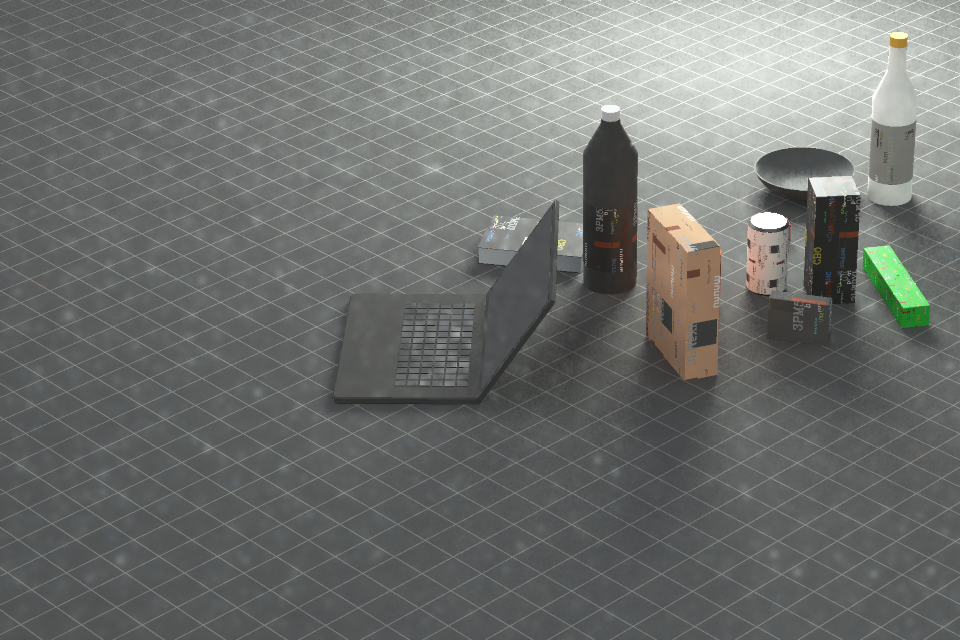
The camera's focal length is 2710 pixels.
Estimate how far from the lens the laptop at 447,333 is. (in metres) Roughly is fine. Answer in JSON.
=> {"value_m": 4.3}
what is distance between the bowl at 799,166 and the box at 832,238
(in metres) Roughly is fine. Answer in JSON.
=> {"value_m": 0.5}
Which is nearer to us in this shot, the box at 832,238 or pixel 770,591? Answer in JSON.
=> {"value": "pixel 770,591"}
